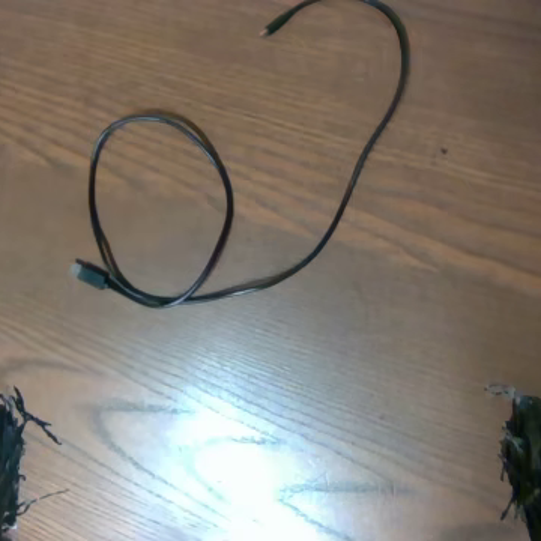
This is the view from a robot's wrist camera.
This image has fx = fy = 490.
Operator: Is the small plug at (90, 272) left or right of the robot hand?
Robot: The small plug at (90, 272)? left.
Operator: Depth to the small plug at (90, 272), please.
Robot: Depth: 18.3 inches.
